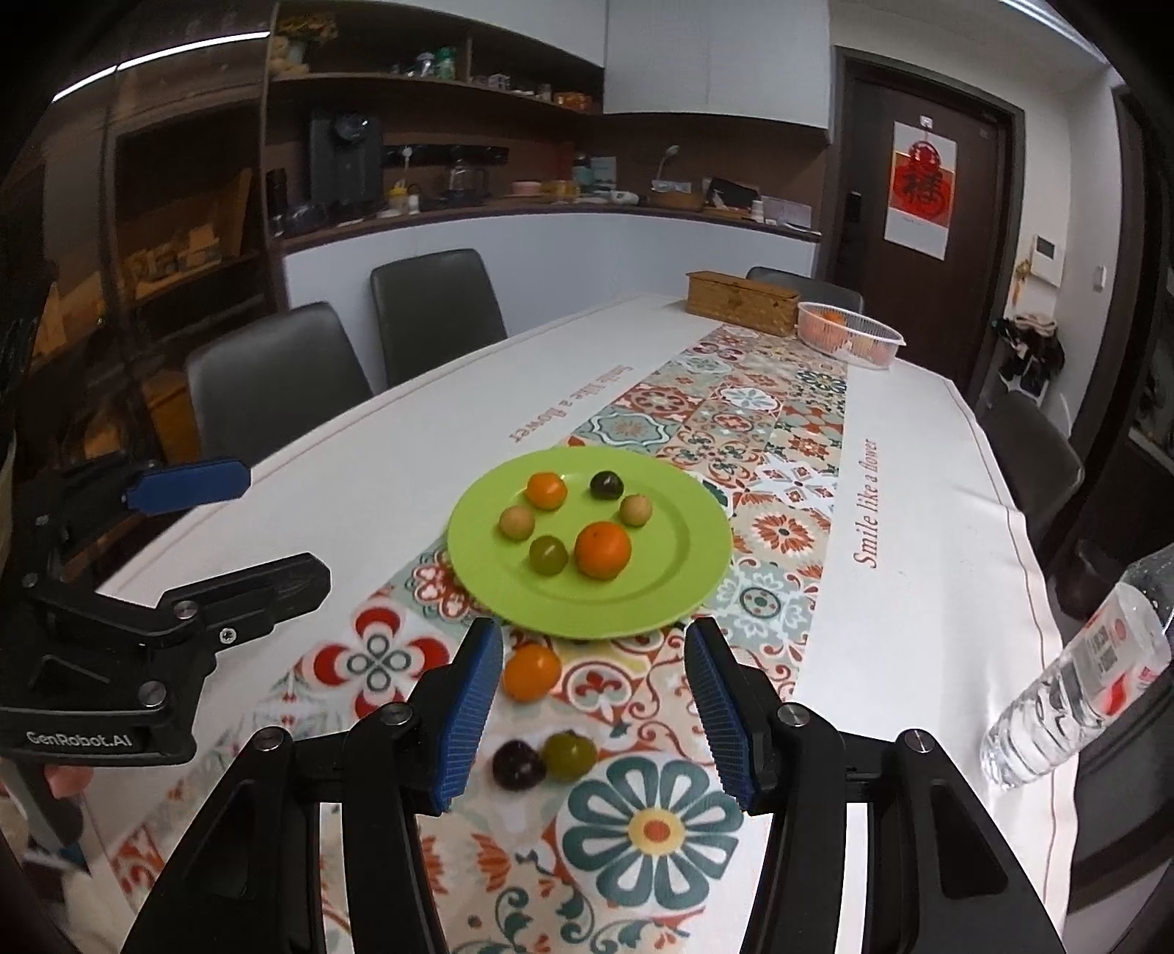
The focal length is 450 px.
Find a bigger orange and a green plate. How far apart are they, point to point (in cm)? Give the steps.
Bigger orange: at (601, 548), depth ≈ 30.8 cm
Green plate: at (682, 548), depth ≈ 34.6 cm
Offset in the image plane ≈ 6.4 cm
Depth offset = 34.6 − 30.8 = 3.8 cm
Total distance = √(offset in the image plane² + depth offset²) = √(6.4² + 3.8²) = 7.4 cm
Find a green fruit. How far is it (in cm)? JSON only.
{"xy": [569, 753], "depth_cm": 20.3}
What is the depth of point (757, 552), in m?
0.36
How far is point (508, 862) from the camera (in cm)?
17.0
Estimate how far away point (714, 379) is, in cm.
65.6
